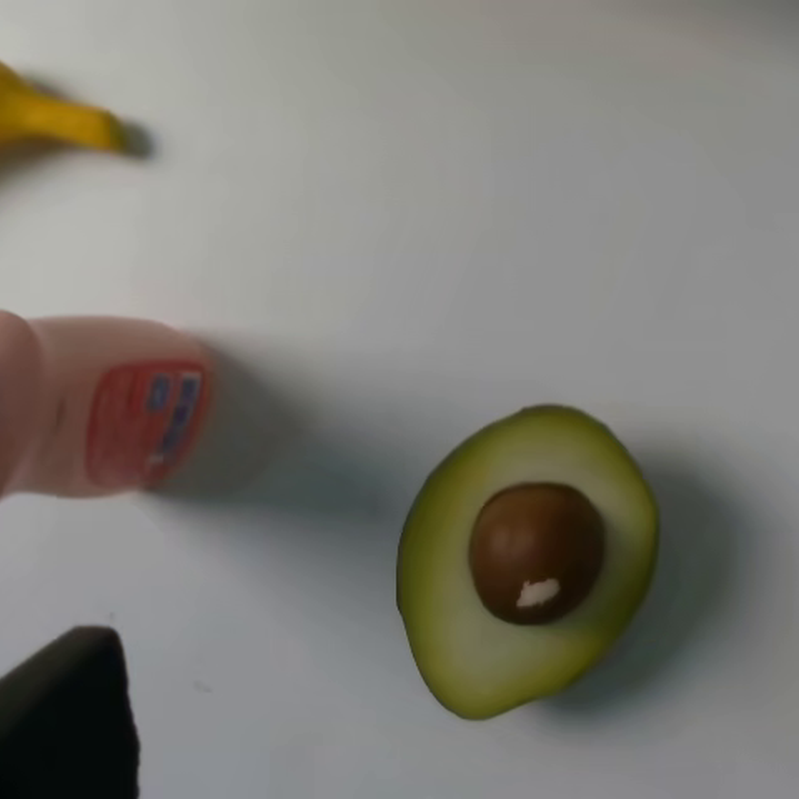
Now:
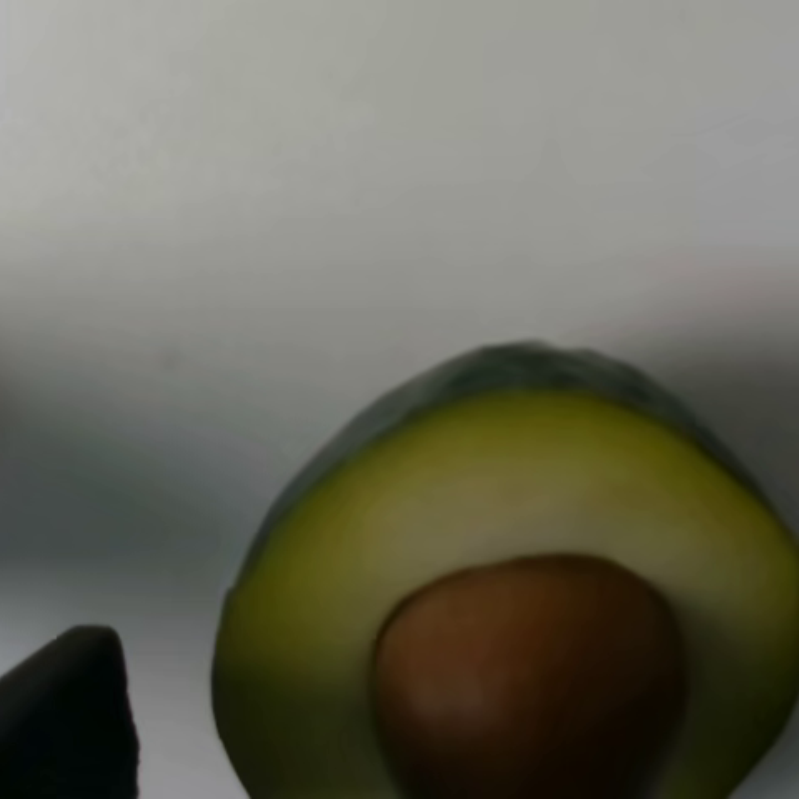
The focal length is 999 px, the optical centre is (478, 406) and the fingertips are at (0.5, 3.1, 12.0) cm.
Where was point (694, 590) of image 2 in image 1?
[611, 513]
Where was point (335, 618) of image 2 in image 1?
[460, 510]
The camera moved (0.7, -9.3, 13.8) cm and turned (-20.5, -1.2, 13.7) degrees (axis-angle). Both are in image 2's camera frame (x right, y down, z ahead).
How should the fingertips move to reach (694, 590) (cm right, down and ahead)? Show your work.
In image 1: (611, 513)
Lens distortion: small
Without the rotation = (611, 513) rotated by (20.5, 1.2, -13.7) degrees = (615, 114)
Parallax in y = 114 - 590 = -476 px
Pixels from centre = 114 - 406 = -292 px
Depth = (focal length * move down - pixels from centre * move ahead) / parallax = (999 * (-9.3) - (-292) * 13.8) / (-476) = (-9290.7 - (-4029.6)) / (-476) = -5261.1 / (-476) = 11.1 cm
Right of the camera = (x - centre x) * depth / focal length = (694 - 478) * 11.1 / 999 = 2.4 cm
Down from the camera = (y - centre y) * depth / focal length = (590 - 406) * 11.1 / 999 = 2.0 cm
From the fingertips = (right, down, depth) - fingertips = (2.4, 2.0, 11.1) - (0.5, 3.1, 12.0) = (1.9, -1.1, -0.9) cm
Between the fingers? maybe
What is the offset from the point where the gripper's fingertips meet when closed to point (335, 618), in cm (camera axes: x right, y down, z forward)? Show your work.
In image 1: (460, 510)
Lens distortion: small
Without the rotation = (460, 510) rotated by (20.5, 1.2, -13.7) degrees = (463, 149)
Parallax in y = 149 - 618 = -469 px
Pixels from centre = 149 - 406 = -257 px
Depth = (focal length * move down - pixels from centre * move ahead) / parallax = (999 * (-9.3) - (-257) * 13.8) / (-469) = (-9290.7 - (-3546.6)) / (-469) = -5744.1 / (-469) = 12.2 cm
Right of the camera = (x - centre x) * depth / focal length = (335 - 478) * 12.2 / 999 = -1.7 cm
Down from the camera = (y - centre y) * depth / focal length = (618 - 406) * 12.2 / 999 = 2.6 cm
From the fingertips = (right, down, depth) - fingertips = (-1.7, 2.6, 12.2) - (0.5, 3.1, 12.0) = (-2.2, -0.5, 0.2) cm
Between the fingers? maybe
